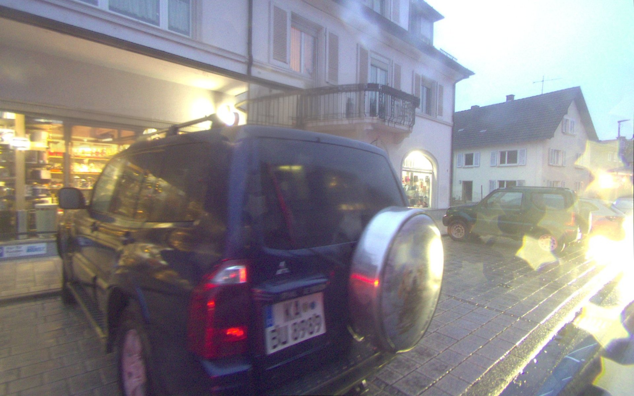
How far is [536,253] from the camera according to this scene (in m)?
8.28

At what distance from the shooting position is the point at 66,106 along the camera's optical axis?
6.00m

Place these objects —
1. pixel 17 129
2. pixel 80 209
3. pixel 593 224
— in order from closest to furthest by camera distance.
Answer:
pixel 80 209, pixel 17 129, pixel 593 224

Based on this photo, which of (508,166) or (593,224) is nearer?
(593,224)

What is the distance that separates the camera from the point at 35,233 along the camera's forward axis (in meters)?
5.89

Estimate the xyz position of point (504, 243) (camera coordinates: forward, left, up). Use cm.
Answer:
(960, -561, -138)

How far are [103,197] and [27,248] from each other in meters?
3.53

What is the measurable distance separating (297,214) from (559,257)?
27.2 ft

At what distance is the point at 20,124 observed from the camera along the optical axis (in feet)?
19.5

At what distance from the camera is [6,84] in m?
5.45

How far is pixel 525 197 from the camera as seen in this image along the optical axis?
8.69 meters

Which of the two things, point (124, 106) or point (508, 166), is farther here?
point (508, 166)

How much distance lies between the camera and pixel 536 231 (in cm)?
874

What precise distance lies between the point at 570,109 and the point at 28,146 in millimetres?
34375

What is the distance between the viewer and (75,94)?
20.0ft

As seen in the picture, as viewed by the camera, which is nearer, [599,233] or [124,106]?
[124,106]

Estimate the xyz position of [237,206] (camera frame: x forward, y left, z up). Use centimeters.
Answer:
(224, 52, -8)

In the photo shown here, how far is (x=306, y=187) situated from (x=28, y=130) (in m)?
6.66

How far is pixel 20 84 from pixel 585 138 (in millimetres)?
37201

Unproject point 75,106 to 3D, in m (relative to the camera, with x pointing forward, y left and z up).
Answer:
(6.11, 4.43, 1.58)

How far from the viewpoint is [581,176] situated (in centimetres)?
2856

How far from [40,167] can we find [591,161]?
38.3 m

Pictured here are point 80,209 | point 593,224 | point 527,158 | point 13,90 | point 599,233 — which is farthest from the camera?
point 527,158
